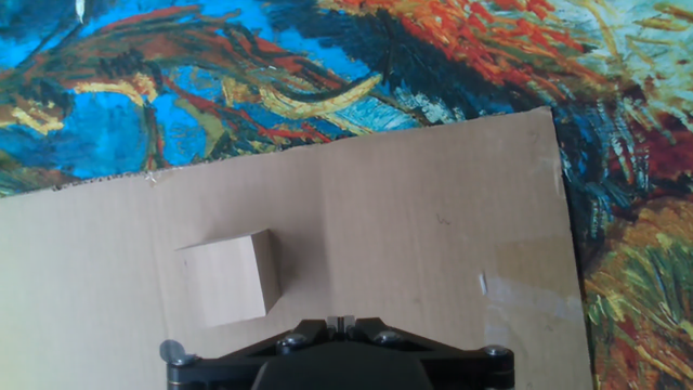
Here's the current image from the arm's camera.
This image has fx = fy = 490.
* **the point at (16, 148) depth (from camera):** 43 centimeters
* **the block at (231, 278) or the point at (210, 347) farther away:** the point at (210, 347)
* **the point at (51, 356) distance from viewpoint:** 43 centimeters
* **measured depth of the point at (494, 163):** 41 centimeters
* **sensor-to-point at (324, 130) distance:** 42 centimeters
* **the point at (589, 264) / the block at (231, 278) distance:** 29 centimeters
